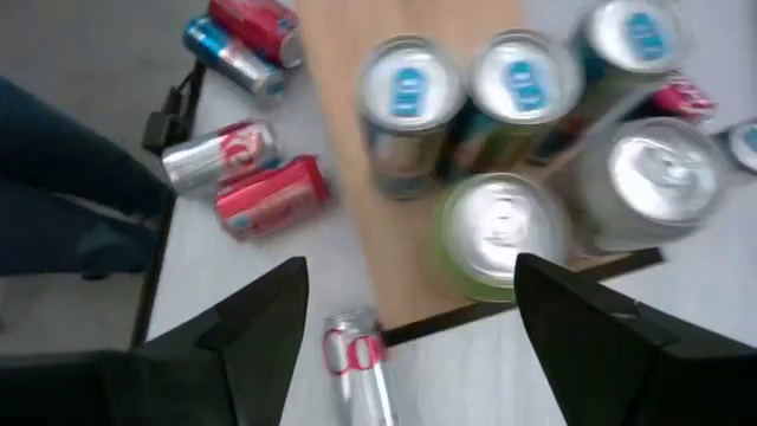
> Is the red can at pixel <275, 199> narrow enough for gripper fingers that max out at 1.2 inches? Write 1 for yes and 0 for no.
0
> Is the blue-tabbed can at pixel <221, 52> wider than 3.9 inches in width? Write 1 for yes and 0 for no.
0
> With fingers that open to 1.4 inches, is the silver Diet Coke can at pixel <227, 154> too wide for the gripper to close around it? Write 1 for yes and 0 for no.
1
